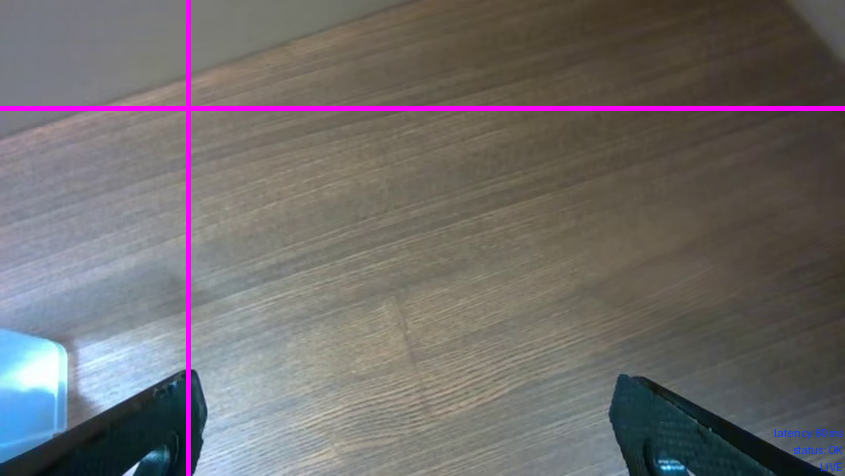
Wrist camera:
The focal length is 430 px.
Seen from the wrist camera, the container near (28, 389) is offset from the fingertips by two hundred eighty millimetres left.
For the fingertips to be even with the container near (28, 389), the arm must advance one hundred fifty-seven millimetres.
